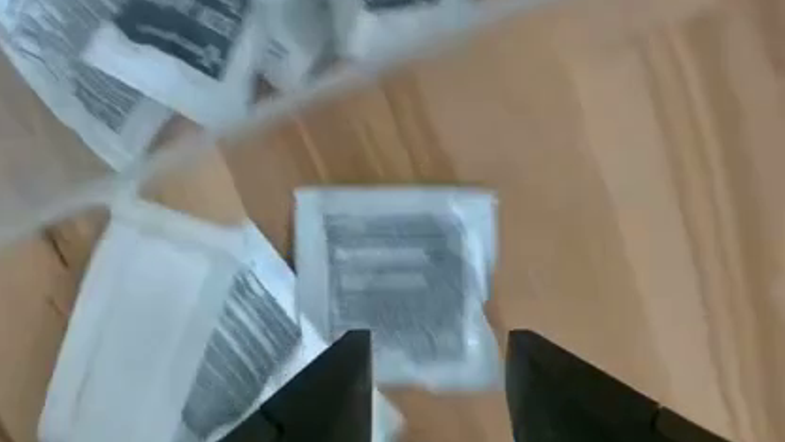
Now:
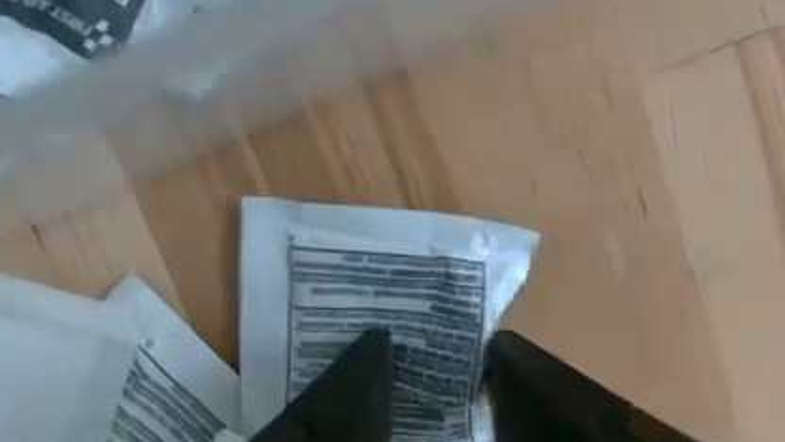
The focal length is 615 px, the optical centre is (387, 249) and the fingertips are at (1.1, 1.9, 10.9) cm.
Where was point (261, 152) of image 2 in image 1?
[313, 134]
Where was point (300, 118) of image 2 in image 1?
[339, 104]
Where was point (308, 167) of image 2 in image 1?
[345, 142]
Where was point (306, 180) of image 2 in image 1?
[344, 152]
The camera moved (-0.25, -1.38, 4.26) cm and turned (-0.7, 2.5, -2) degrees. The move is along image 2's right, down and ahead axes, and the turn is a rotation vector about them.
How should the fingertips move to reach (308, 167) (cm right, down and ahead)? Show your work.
Same point in image 1: (345, 142)
Lens distortion: small
Corrected for the turn = (345, 142) rotated by (0.7, -2.5, 2) degrees = (322, 132)
Disparity in y = 132 - 167 = -35 px
Pixels from centre = 132 - 249 = -117 px
Depth = (focal length * move down - pixels from centre * move ahead) / disparity = (615 * (-1.38) - (-117) * 4.26) / (-35) = (-848.7 - (-498.42)) / (-35) = -350.28 / (-35) = 10.0 cm
Right of the camera = (x - centre x) * depth / focal length = (308 - 387) * 10.0 / 615 = -1.3 cm
Down from the camera = (y - centre y) * depth / focal length = (167 - 249) * 10.0 / 615 = -1.3 cm
Offset = (right, down, depth) - fingertips = (-1.3, -1.3, 10.0) - (1.1, 1.9, 10.9) = (-2.4, -3.2, -0.9) cm
Would the fingertips close on that exact spot? no
